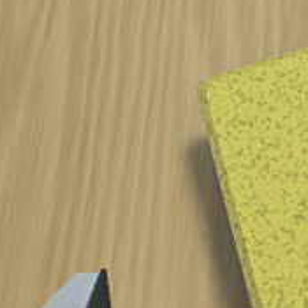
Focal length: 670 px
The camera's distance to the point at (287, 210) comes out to 12.3 cm.
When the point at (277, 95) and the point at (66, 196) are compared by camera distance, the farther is the point at (66, 196).
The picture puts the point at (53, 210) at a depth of 17.2 cm.
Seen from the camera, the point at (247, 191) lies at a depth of 12.6 cm.
